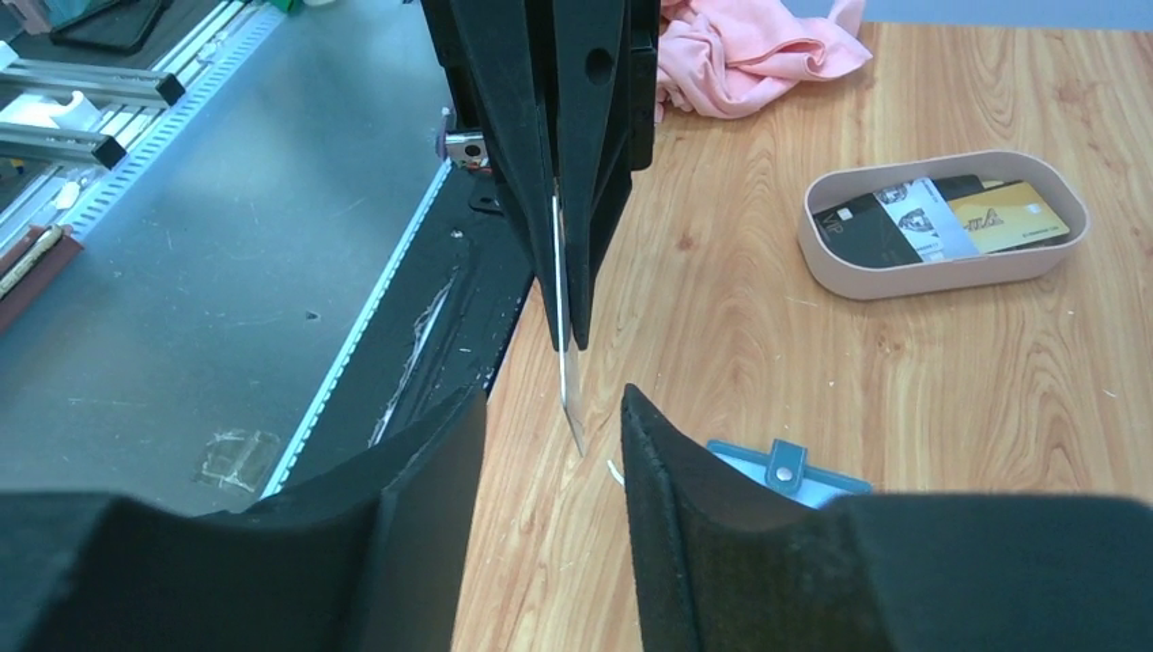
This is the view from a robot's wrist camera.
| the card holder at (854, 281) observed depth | 42.1 cm |
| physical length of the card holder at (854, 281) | 19.8 cm |
